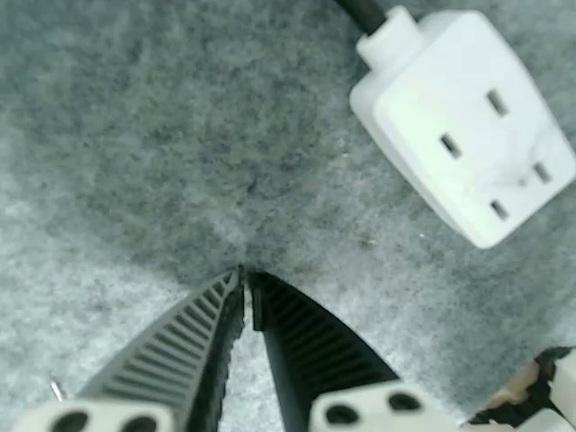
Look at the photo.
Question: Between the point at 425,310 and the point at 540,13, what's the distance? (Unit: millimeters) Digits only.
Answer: 84

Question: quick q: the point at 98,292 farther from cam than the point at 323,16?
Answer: yes

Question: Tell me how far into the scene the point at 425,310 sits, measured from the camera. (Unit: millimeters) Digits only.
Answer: 127

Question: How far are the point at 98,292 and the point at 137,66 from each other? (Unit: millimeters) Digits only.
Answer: 55

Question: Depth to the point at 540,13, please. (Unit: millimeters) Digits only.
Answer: 89

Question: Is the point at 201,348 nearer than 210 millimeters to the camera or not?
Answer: yes

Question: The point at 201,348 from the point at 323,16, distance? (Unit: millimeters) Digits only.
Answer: 71

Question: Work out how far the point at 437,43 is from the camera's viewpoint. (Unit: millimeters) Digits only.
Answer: 73

